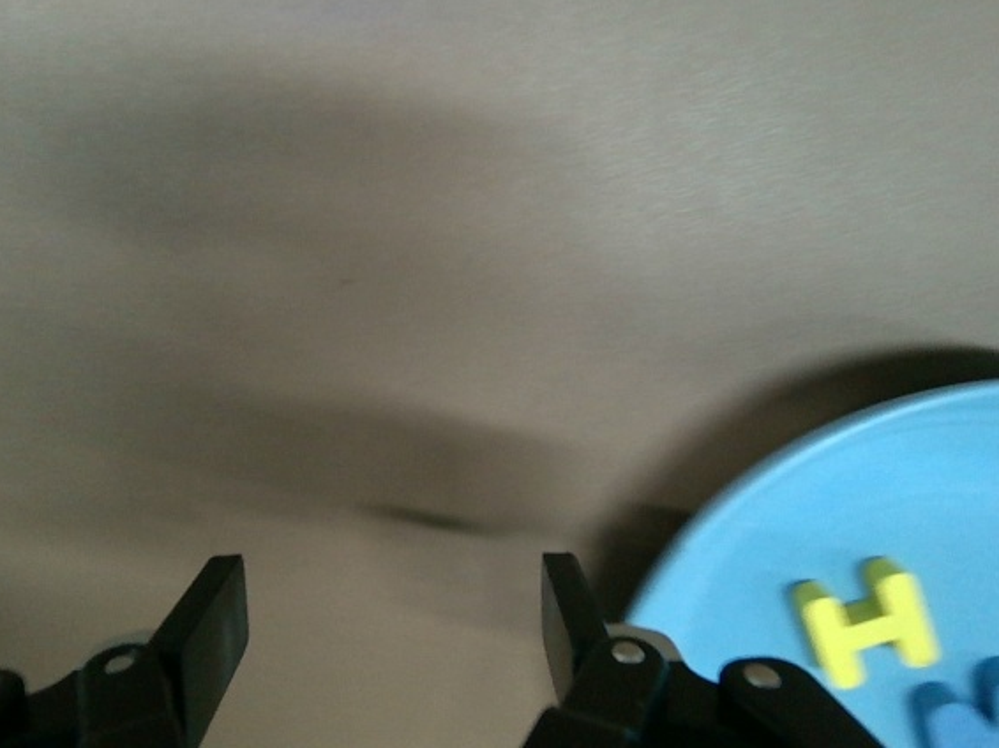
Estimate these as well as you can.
Along the hand's own axes, what displacement gets it to the blue letter near (955, 715)?
right 0.158 m, down 0.054 m, forward 0.022 m
What left-right shift would put the TCP in line with the blue plate near (788, 519)?
right 0.102 m
Determine the axial distance between the fingertips and the blue plate near (788, 519).
around 0.013 m
